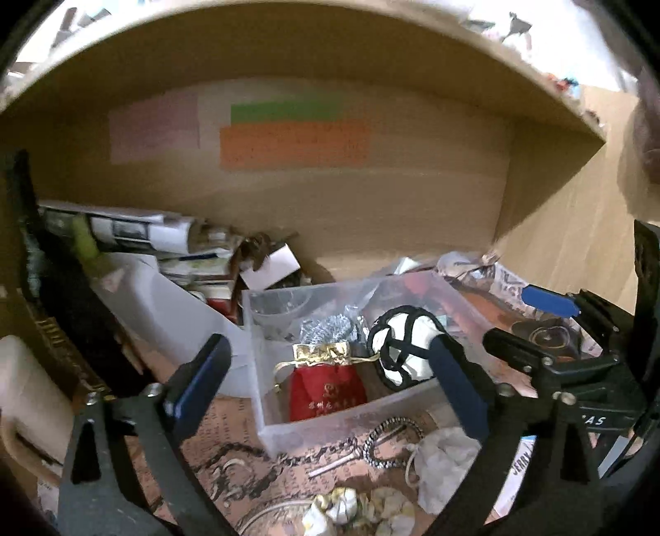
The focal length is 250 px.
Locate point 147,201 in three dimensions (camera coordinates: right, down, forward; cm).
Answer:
(-26.4, -9.4, 28.8)

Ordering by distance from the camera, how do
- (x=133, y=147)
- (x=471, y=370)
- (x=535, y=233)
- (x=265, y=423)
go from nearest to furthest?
(x=471, y=370)
(x=265, y=423)
(x=133, y=147)
(x=535, y=233)

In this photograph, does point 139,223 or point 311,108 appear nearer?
point 139,223

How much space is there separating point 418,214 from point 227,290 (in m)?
0.323

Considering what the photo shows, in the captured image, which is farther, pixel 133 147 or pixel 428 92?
pixel 428 92

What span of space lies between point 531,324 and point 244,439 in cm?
46.3

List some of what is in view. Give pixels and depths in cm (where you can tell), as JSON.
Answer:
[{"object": "clear plastic bin", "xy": [330, 425]}, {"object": "chain", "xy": [260, 485]}, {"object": "buckle", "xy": [392, 441], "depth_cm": 19.4}, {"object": "grey drawstring pouch", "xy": [446, 462], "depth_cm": 14.2}, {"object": "white bin", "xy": [165, 313], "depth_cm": 21.7}]

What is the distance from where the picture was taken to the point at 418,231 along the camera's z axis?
42.5cm

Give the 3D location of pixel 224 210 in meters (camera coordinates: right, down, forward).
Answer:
(-0.148, -0.078, 0.331)

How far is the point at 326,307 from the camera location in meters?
0.317

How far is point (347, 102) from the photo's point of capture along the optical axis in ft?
0.960

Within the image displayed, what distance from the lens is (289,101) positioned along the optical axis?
0.277 meters

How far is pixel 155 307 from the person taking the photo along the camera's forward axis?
8.24 inches

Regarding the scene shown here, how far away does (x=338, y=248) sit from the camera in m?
0.407

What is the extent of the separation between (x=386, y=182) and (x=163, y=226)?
30.9 centimetres

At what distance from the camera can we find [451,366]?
0.283 feet

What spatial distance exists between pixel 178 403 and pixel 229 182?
311mm

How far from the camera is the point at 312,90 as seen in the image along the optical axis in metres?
0.275
